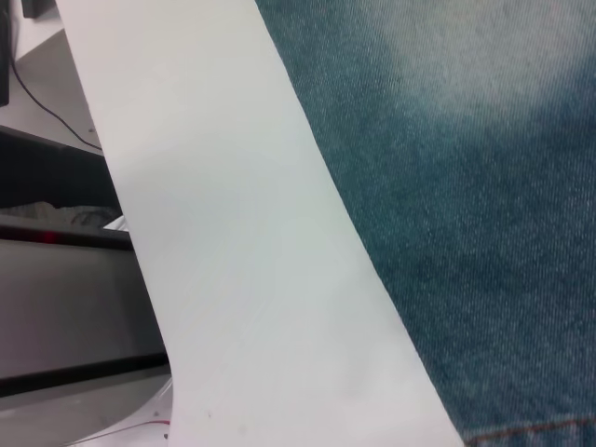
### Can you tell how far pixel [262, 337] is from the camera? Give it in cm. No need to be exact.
24 centimeters

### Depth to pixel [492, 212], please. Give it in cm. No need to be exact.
20 centimeters

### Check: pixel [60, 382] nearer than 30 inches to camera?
Yep

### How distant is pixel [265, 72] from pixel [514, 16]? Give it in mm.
104 millimeters

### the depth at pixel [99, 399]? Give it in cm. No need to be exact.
53 centimeters

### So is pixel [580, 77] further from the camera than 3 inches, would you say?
Yep

